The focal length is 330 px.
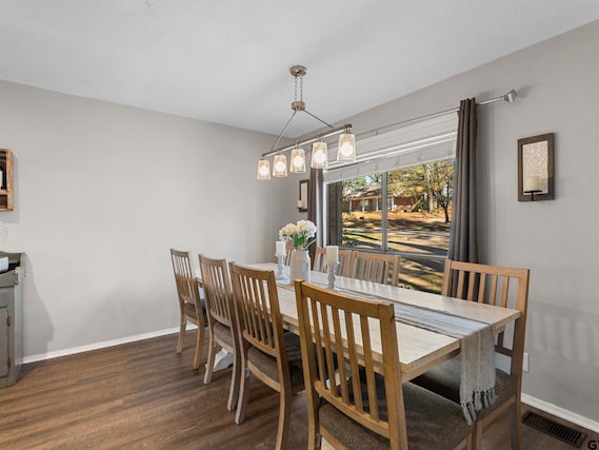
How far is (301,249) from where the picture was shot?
255cm

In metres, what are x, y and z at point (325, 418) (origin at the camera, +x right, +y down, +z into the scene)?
(0.11, 0.82, 1.39)

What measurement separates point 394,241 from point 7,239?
3.55 metres

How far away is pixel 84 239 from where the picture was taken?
3.23 m

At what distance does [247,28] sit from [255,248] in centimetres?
273

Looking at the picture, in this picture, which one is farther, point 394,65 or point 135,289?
point 135,289

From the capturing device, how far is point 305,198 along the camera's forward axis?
4.39 m

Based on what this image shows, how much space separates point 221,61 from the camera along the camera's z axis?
8.31ft

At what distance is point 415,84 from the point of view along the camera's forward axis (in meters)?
2.90

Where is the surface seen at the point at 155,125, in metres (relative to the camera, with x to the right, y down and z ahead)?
(-1.56, -1.07, 3.61)

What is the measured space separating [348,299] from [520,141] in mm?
1981

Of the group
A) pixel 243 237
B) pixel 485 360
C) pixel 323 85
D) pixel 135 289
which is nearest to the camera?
pixel 485 360

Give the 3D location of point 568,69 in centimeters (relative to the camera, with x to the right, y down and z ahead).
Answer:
(173, -100, 210)

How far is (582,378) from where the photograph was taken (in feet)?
6.72

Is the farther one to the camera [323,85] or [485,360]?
[323,85]

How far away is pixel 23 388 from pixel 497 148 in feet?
13.0

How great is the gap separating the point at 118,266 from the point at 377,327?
115 inches

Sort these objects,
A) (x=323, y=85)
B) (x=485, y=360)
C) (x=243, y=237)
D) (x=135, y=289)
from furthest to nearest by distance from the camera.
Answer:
(x=243, y=237) → (x=135, y=289) → (x=323, y=85) → (x=485, y=360)

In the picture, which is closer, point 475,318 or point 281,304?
point 475,318

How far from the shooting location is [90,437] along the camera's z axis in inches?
76.2

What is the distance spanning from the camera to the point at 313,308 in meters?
1.33

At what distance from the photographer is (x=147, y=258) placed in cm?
358

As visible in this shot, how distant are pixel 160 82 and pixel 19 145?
136 centimetres
